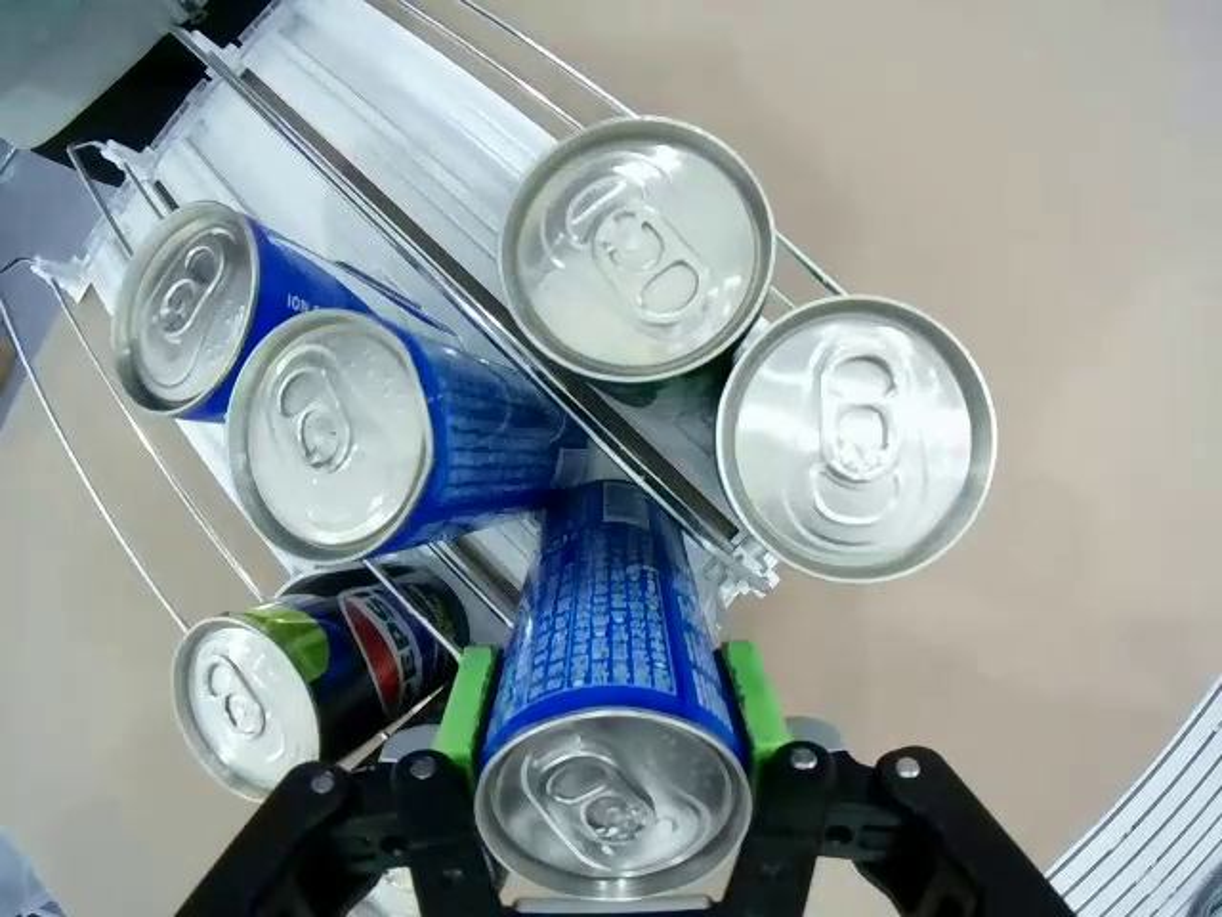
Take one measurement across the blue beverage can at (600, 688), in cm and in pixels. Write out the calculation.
Real size ≈ 4.3 cm
Edges: (495, 688), (726, 688)
Size in pixels = 726 − 495 = 231 px
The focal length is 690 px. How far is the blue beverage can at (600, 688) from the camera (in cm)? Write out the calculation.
Depth = focal length × real size ÷ size in pixels = 690 × 4.3 ÷ 231 = 12.8 cm
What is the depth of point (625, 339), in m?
0.124
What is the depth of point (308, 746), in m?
0.152
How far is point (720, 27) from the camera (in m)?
0.258
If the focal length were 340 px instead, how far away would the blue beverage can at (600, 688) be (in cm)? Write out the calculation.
Depth = focal length × real size ÷ size in pixels = 340 × 4.3 ÷ 231 = 6.3 cm
